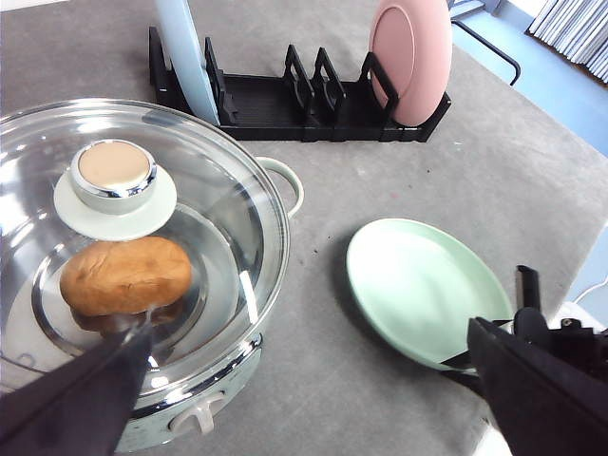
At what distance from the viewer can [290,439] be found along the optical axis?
382 millimetres

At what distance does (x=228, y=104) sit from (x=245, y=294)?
1.191 feet

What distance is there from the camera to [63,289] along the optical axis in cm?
32.4

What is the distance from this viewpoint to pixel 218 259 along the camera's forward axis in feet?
1.372

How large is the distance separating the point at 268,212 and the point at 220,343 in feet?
0.380

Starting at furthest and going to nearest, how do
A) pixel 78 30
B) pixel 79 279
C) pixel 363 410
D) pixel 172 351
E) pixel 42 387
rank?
1. pixel 78 30
2. pixel 363 410
3. pixel 172 351
4. pixel 79 279
5. pixel 42 387

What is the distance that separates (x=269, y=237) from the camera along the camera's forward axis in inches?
13.32

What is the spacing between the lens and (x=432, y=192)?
63.6 centimetres

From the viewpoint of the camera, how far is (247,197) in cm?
37.0

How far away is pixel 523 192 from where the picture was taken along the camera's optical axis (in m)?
0.697

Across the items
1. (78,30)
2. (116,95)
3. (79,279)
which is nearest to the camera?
(79,279)

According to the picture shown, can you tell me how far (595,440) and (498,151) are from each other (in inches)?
29.35

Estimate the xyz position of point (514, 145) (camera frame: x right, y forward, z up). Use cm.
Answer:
(35.3, 77.3, 14.5)

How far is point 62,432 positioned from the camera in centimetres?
8.0

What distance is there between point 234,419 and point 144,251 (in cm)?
16.7

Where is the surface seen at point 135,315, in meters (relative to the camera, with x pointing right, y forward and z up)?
(-0.149, 0.358, -0.073)

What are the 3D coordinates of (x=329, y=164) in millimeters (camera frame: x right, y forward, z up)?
(18, 606, 88)

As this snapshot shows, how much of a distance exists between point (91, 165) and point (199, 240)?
18.0 centimetres

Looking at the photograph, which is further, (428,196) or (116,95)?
(428,196)

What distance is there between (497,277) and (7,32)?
0.732 meters

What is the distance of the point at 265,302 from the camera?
0.979 ft

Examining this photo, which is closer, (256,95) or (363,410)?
(363,410)

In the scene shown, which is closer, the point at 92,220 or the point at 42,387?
the point at 42,387
